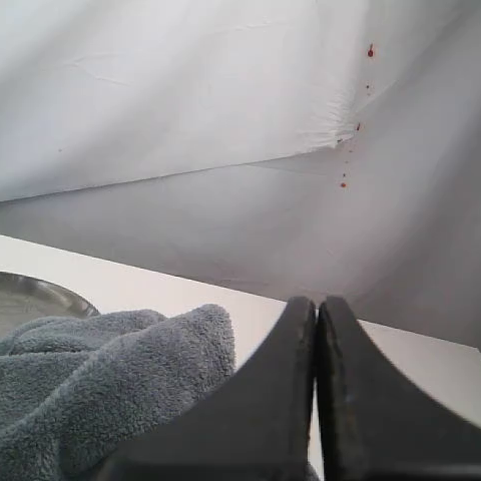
Operator: Need to align with the towel @ x=80, y=386: what's my horizontal and vertical correction? (in metres) Round it. Answer in a sentence.
Robot: Aligning the claw with the towel @ x=80, y=386 in the gripper frame takes 0.13 metres left and 0.12 metres down.
Operator: Along the gripper's forward direction, how far do the fingertips have left to the towel @ x=80, y=386? (in metres) Round it. Answer in a sentence.
Robot: Depth-wise, along the approach, the towel @ x=80, y=386 lies in front of the fingers by 0.14 metres.
